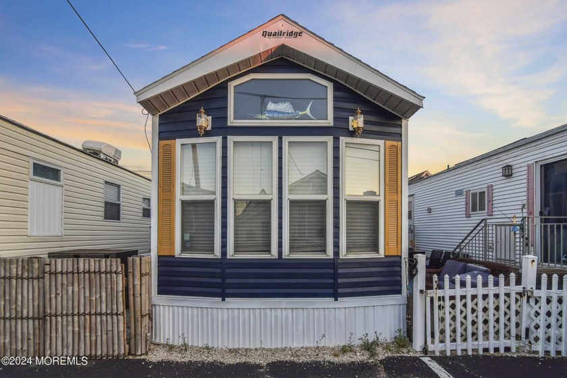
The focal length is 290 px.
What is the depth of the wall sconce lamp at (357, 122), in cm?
410.2
